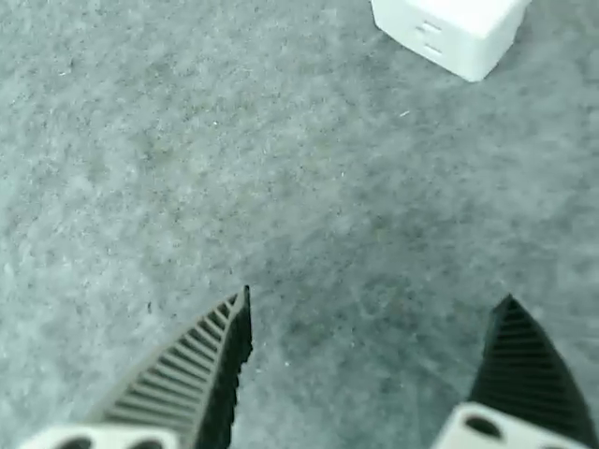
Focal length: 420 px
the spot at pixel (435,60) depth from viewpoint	15.2 cm
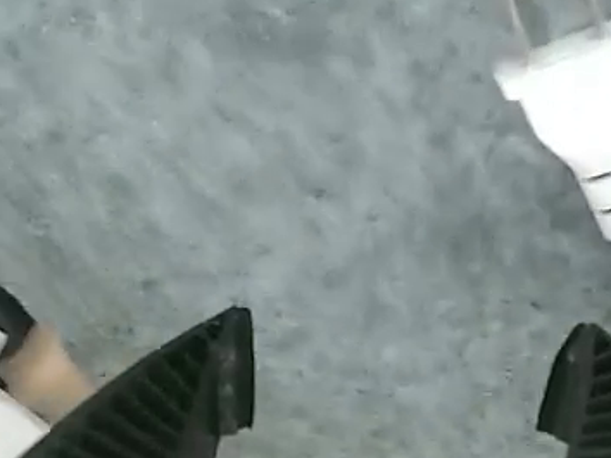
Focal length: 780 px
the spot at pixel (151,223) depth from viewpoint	16.9 cm
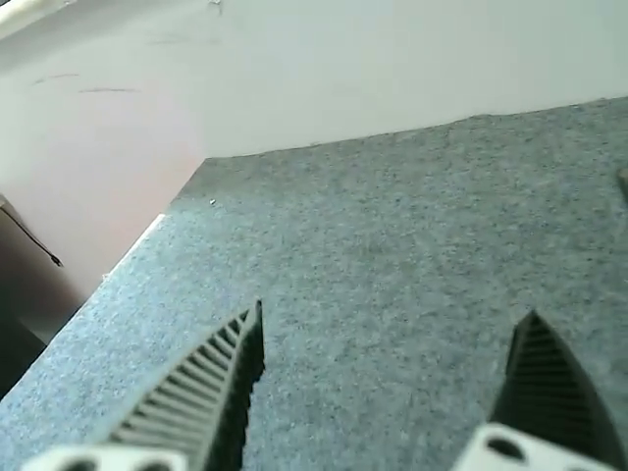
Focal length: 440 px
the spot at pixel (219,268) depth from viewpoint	42.6 cm
